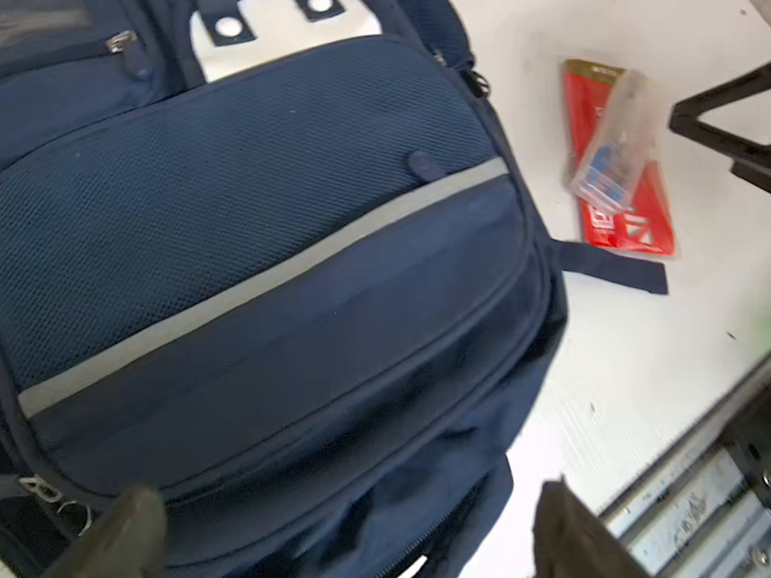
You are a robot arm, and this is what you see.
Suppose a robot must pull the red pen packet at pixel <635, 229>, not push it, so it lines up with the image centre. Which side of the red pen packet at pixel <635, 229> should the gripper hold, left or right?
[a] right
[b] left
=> [b]
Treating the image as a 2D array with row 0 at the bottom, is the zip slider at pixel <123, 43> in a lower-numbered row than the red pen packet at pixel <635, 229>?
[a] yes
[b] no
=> [b]
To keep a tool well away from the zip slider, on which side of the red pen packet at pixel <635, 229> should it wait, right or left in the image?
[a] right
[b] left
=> [a]
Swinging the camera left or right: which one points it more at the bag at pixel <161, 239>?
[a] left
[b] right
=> [a]
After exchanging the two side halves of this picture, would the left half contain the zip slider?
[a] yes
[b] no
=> [b]
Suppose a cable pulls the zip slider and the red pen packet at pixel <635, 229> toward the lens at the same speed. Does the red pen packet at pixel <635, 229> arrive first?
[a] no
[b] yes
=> [a]
